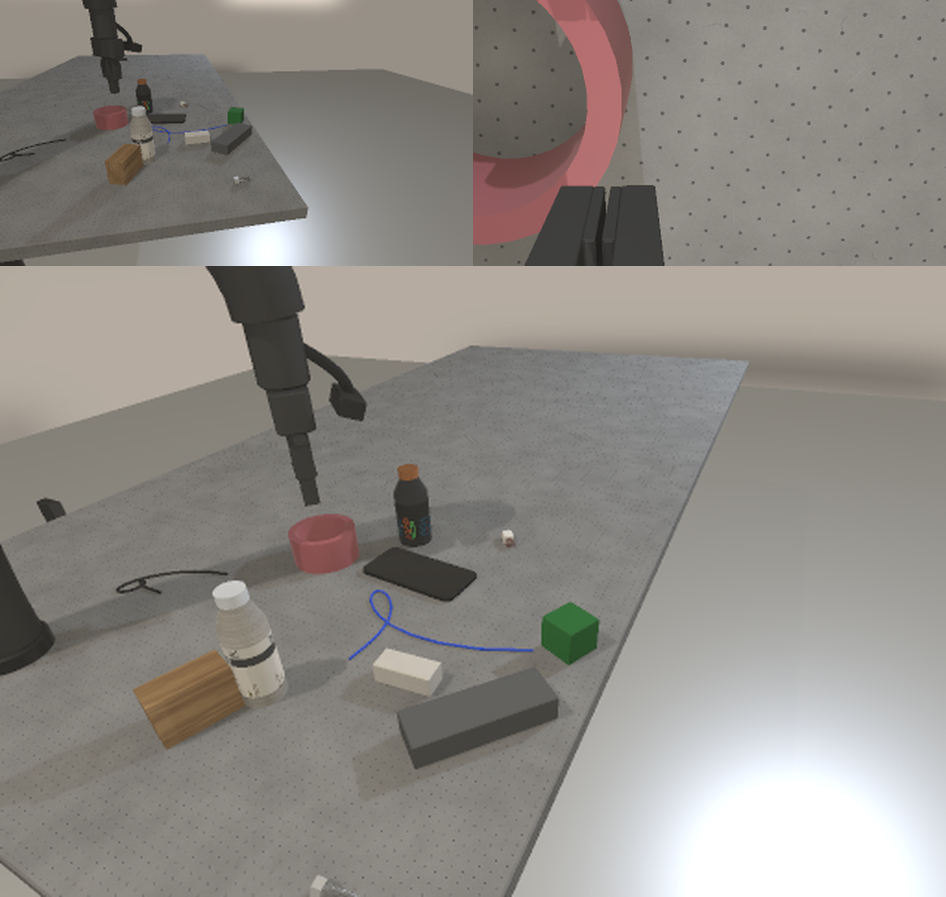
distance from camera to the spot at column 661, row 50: 9.0 inches
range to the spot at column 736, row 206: 9.9 inches
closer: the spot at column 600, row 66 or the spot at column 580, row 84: The spot at column 600, row 66
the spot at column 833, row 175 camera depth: 9.8 inches
